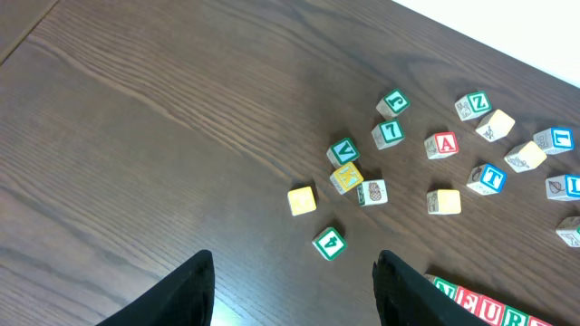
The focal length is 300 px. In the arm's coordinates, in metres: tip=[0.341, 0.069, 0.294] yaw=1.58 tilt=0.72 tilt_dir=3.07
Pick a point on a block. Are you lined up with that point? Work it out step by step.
Block: at (526, 157)
Where the gripper would land if it went straight down: (274, 247)
Offset right in the picture ≈ 0.344 m
Offset up in the picture ≈ 0.122 m
Picture right, in the arm's axes = (cos(yaw), sin(yaw)) = (cos(1.58), sin(1.58)) = (-0.009, 1.000)
Picture up, in the arm's axes = (-sin(yaw), cos(yaw)) = (-1.000, -0.009)
Move = offset right * picture right + offset up * picture up = 0.344 * (-0.009, 1.000) + 0.122 * (-1.000, -0.009) = (-0.125, 0.343) m
Target = tip + move = (0.341, 0.069) + (-0.125, 0.343) = (0.216, 0.412) m
Distance to move = sqrt((-0.125)^2 + 0.343^2) = 0.365 m
Lined up (within 0.02 m)? 0.365 >= 0.02, so no
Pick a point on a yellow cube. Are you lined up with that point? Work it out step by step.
Yellow cube: at (347, 179)
Where the gripper would land if it went straight down: (274, 247)
Offset right in the picture ≈ 0.092 m
Offset up in the picture ≈ 0.085 m
Picture right, in the arm's axes = (cos(yaw), sin(yaw)) = (cos(1.58), sin(1.58)) = (-0.009, 1.000)
Picture up, in the arm's axes = (-sin(yaw), cos(yaw)) = (-1.000, -0.009)
Move = offset right * picture right + offset up * picture up = 0.092 * (-0.009, 1.000) + 0.085 * (-1.000, -0.009) = (-0.086, 0.091) m
Target = tip + move = (0.341, 0.069) + (-0.086, 0.091) = (0.255, 0.160) m
Distance to move = sqrt((-0.086)^2 + 0.091^2) = 0.125 m
Lined up (within 0.02 m)? 0.125 >= 0.02, so no
